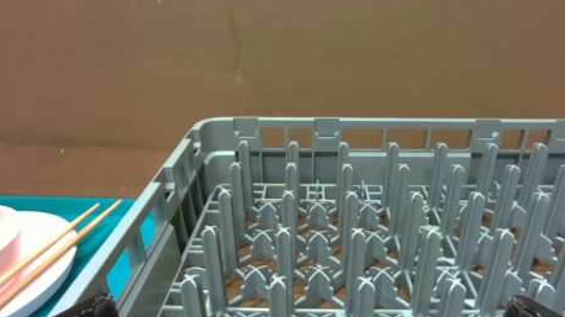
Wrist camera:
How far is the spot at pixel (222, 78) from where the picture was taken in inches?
I'd say 23.7 inches.
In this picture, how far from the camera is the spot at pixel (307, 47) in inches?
About 22.4 inches.
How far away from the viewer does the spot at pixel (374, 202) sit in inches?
Roughly 18.0 inches from the viewpoint.
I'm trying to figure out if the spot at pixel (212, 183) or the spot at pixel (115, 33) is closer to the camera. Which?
The spot at pixel (212, 183), by the look of it.
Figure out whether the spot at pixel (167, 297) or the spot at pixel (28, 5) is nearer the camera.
The spot at pixel (167, 297) is nearer.
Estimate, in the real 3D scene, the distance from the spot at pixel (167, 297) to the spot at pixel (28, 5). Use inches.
approx 19.7 inches
